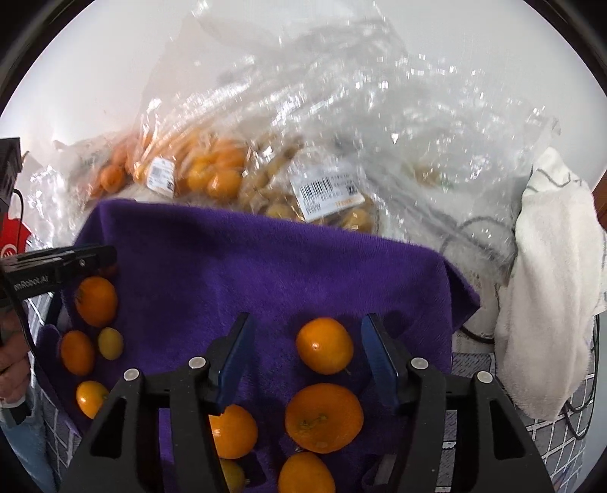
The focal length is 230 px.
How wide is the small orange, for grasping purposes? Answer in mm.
About 30 millimeters.
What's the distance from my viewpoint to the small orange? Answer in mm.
About 117 millimeters.
